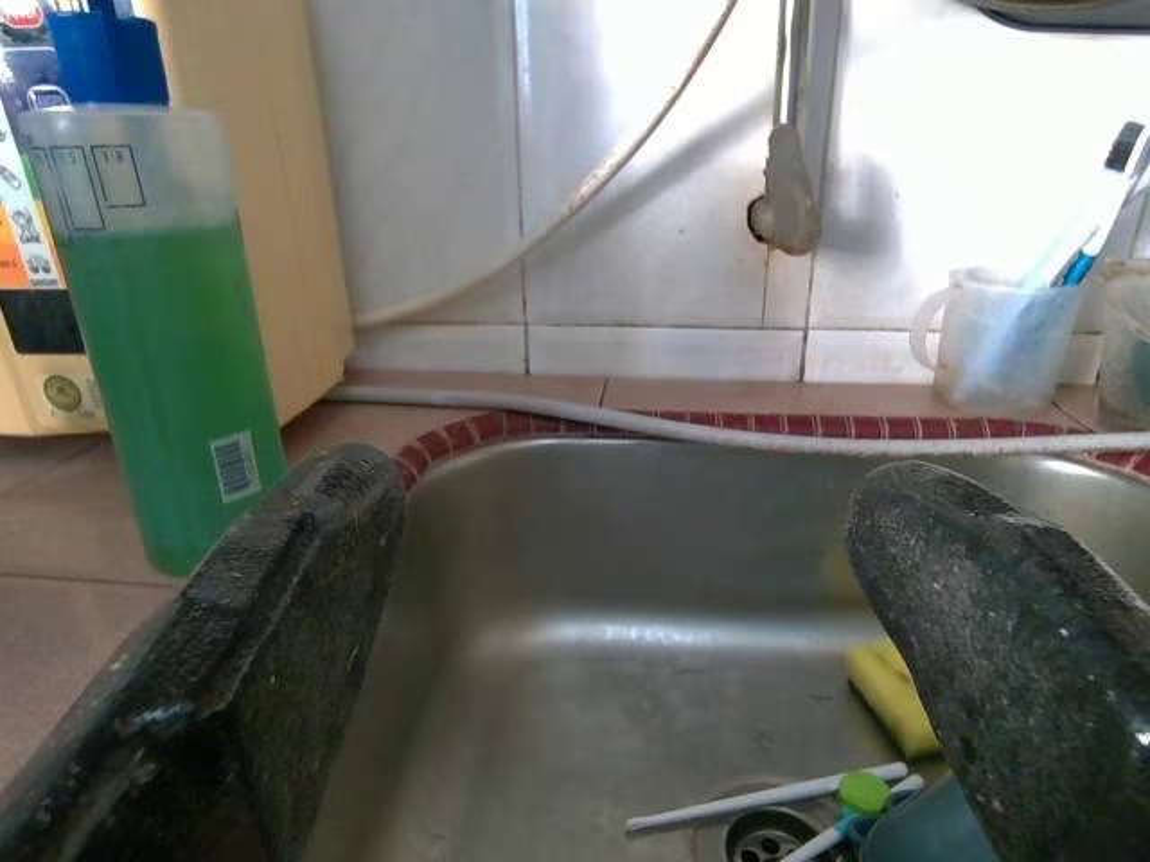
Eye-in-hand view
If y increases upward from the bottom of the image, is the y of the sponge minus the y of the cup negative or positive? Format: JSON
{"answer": "negative"}

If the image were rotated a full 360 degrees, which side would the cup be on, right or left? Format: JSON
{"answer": "right"}

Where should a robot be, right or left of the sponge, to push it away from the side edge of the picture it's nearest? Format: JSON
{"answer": "right"}

